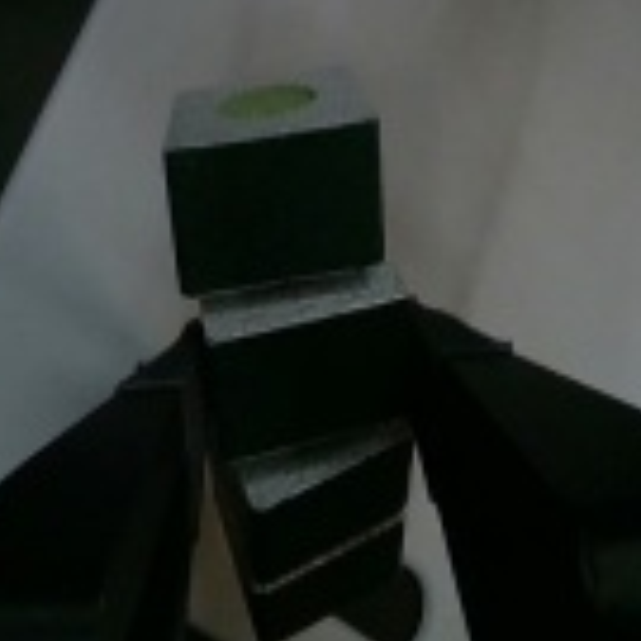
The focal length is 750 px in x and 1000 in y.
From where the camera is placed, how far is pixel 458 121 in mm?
296

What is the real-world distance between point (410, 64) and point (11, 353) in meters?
0.17

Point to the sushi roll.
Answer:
[277,197]

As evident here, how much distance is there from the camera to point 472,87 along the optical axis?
0.30 meters

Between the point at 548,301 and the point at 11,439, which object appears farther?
the point at 548,301

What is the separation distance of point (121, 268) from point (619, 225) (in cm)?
21.7

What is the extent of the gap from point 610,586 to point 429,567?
217 mm

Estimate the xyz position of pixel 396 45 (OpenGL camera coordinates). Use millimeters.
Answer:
(30, 81, -285)

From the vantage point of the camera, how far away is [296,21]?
0.878 ft

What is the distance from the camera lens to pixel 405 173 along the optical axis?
0.29 meters

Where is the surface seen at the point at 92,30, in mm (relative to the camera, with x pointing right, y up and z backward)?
(-75, 72, -238)

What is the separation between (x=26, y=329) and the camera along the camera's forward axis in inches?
8.98

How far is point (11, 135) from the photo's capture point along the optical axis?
22.8cm

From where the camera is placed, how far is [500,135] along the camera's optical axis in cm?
30.5

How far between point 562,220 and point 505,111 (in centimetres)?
4.3

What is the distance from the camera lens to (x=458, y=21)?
297 millimetres
